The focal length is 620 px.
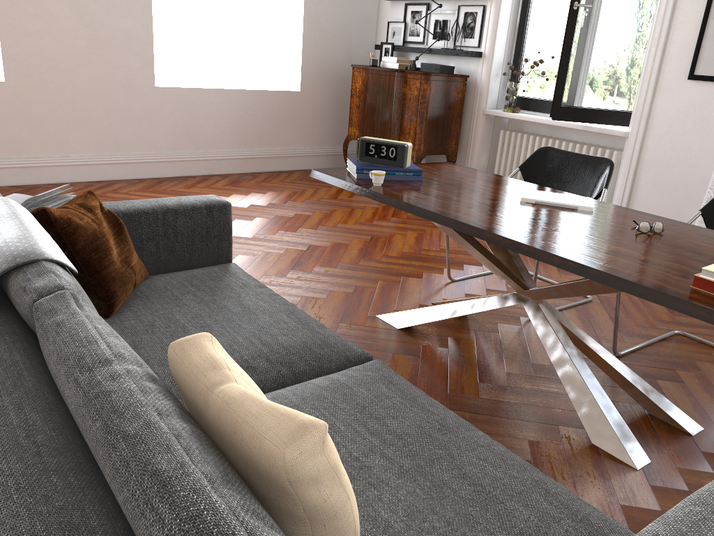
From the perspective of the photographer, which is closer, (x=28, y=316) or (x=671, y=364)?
(x=28, y=316)

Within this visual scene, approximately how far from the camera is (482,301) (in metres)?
2.97

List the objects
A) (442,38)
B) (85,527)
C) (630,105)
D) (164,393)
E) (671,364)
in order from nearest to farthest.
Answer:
(85,527), (164,393), (671,364), (630,105), (442,38)

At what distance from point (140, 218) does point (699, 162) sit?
158 inches

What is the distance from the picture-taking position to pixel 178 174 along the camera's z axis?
250 inches

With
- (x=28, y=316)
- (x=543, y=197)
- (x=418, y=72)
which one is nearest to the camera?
(x=28, y=316)

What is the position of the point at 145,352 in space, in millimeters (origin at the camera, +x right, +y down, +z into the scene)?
(-689, 230, 2014)

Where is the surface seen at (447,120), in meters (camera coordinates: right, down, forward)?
(0.91, -1.61, 6.17)

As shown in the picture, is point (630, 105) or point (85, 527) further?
point (630, 105)

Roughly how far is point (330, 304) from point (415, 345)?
629 millimetres

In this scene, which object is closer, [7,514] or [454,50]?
[7,514]

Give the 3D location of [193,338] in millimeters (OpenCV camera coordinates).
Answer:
(-322, 113, 1219)

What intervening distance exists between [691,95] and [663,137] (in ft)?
1.13

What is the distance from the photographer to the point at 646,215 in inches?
110

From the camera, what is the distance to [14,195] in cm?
253

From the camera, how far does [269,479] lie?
0.95 meters

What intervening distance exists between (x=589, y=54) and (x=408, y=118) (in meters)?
1.77

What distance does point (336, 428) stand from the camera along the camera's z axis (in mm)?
1675

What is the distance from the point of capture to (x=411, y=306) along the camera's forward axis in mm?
3545

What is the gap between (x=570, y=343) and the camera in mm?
2646

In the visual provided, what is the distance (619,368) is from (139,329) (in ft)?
6.41

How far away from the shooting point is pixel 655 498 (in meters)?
2.11

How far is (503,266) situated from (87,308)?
6.47ft
